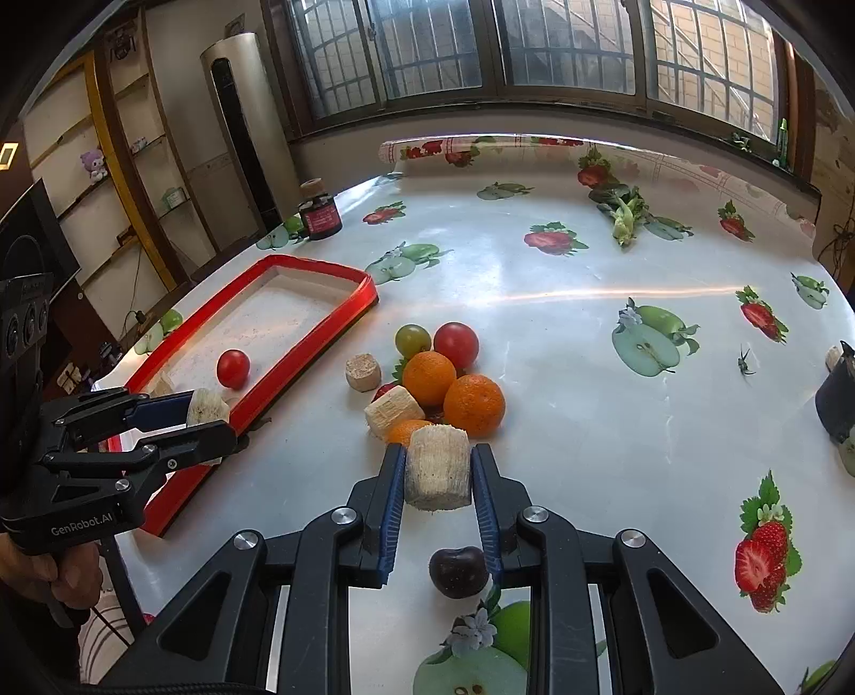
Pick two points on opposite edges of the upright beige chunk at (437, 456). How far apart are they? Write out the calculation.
Physical span ~ 3.2 cm
Endpoints: (437, 511), (438, 424)
Apparent span = sqrt((438 - 437)**2 + (511 - 424)**2) = 87 px
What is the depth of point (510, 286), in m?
0.293
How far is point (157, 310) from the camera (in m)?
1.466
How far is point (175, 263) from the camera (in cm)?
150.7
